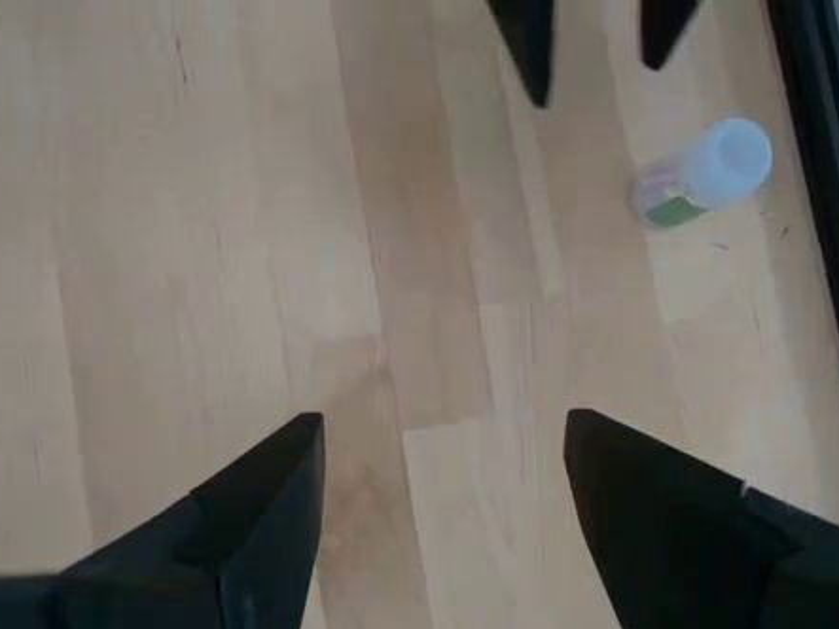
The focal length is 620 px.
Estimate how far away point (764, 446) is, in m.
0.31
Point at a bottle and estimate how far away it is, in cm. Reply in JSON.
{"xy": [705, 171], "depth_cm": 26.4}
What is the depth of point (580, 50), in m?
0.32
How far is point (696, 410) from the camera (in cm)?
31.1
